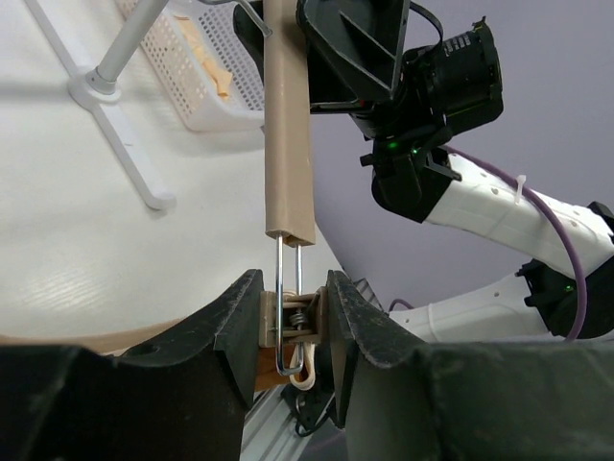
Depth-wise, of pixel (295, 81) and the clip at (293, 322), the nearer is the clip at (293, 322).
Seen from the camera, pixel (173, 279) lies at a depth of 476mm.
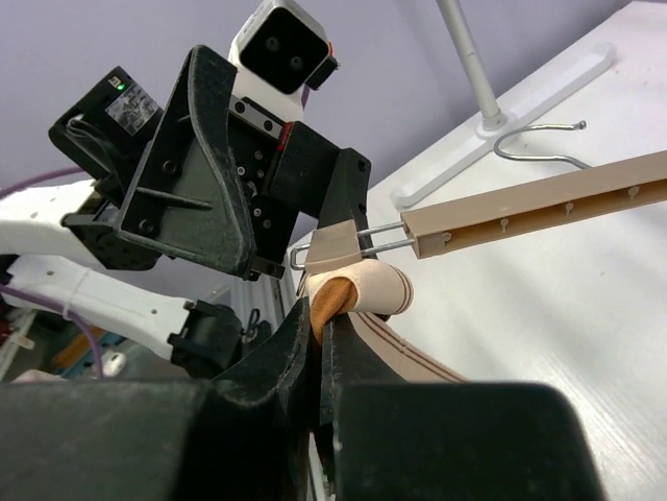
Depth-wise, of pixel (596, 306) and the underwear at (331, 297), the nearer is the underwear at (331, 297).
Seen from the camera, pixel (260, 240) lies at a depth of 252mm.
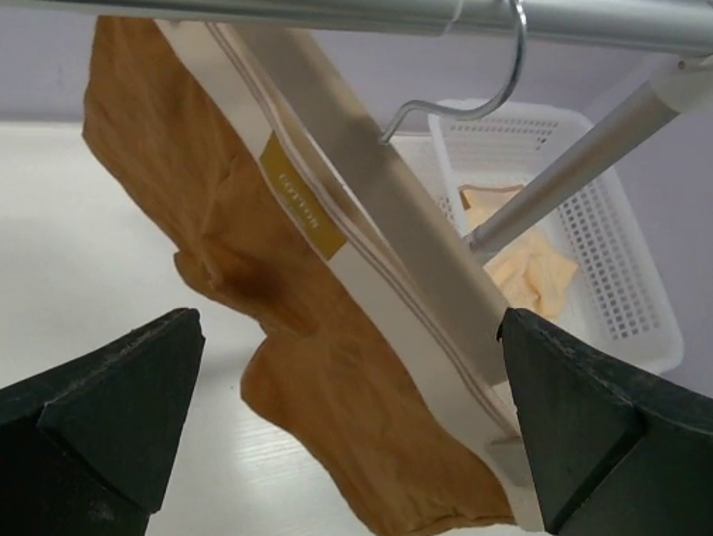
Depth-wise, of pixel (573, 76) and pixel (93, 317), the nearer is pixel (93, 317).
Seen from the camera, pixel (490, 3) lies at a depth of 128mm.
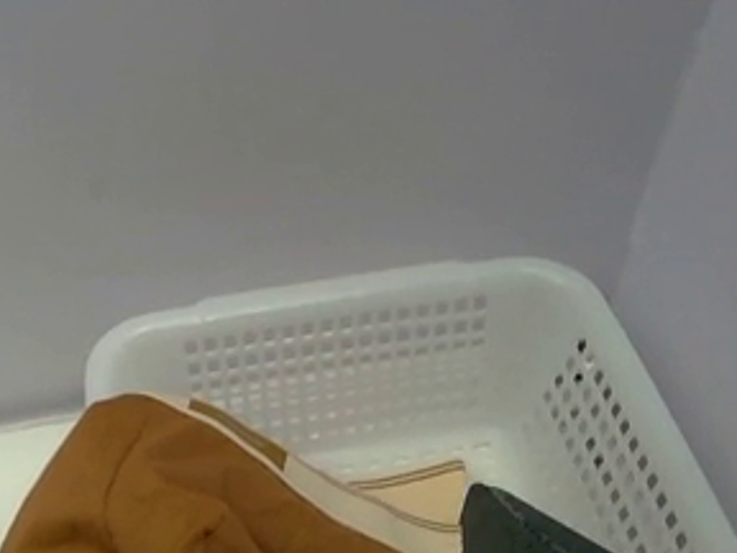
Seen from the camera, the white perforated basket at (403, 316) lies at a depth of 547mm.
